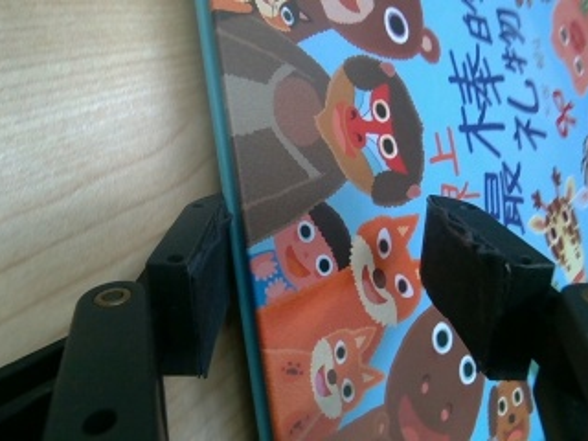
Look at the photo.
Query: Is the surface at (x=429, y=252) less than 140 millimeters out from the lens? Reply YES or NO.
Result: YES
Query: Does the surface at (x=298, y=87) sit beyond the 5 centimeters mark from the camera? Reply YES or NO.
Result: YES
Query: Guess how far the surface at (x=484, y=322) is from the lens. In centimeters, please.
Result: That's 7.5 centimeters.
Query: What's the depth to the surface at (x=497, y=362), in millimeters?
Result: About 74 millimeters.
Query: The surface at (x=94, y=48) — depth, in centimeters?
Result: Estimated at 9.6 centimeters.
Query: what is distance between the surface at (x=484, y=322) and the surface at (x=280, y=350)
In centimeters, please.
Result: I'd say 4.2 centimeters.
